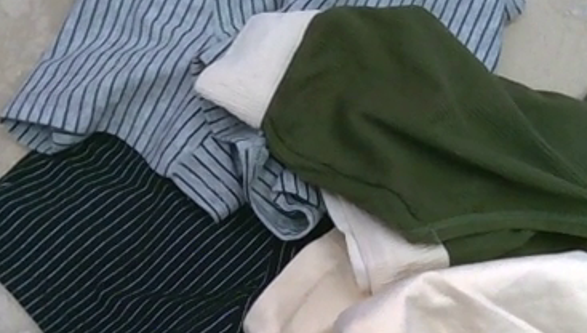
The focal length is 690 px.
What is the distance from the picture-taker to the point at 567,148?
1.087 feet

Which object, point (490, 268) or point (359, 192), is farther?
point (359, 192)

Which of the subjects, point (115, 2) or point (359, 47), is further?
point (115, 2)

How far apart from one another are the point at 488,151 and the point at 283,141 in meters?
0.089

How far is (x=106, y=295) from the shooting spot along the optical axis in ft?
1.056

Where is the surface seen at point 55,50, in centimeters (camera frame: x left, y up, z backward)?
(12.7, 6.1, -36.5)

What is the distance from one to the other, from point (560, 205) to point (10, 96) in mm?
279

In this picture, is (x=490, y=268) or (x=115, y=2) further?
(x=115, y=2)

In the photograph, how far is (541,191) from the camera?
0.306m

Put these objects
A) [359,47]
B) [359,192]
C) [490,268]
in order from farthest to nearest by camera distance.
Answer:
[359,47], [359,192], [490,268]

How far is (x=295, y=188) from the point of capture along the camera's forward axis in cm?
32.2

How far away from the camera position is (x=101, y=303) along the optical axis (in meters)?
0.321

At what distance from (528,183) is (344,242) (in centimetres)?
8.2

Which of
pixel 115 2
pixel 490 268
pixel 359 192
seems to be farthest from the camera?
pixel 115 2

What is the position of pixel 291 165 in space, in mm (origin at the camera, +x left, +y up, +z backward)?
(1, 0, -317)

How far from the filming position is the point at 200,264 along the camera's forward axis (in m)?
0.329

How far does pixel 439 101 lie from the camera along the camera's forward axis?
1.015ft

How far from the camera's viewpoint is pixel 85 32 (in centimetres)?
36.7

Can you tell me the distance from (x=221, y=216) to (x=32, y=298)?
100mm

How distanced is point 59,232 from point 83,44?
0.346ft

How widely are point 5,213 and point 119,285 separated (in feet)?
0.214

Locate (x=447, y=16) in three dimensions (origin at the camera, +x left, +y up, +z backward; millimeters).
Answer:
(-80, 78, -384)

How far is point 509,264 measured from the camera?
0.880 ft
